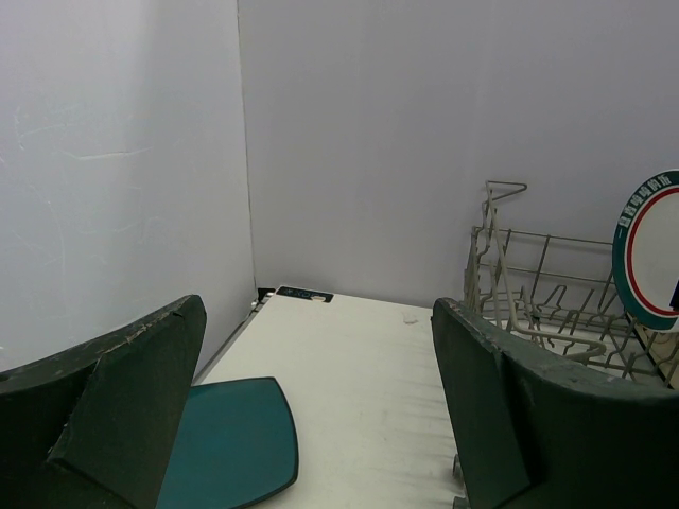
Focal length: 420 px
- How far does the camera sit from the point at x=295, y=470? Round it.
- Roughly 0.44 m
- Say the depth of the point at x=340, y=229. Round it.
- Roughly 0.76 m
- Calculate the distance from the point at x=299, y=66 to the point at x=572, y=69. Round it.
- Roughly 0.40 m
- Guess how far the point at x=299, y=66 is from the lens. Round it.
- Roughly 0.66 m
- How far is the point at x=572, y=69 from me, looking through this camera? Round it.
- Roughly 0.58 m
- Is the point at x=457, y=69 at a shallower depth than the point at x=326, y=160?
- Yes
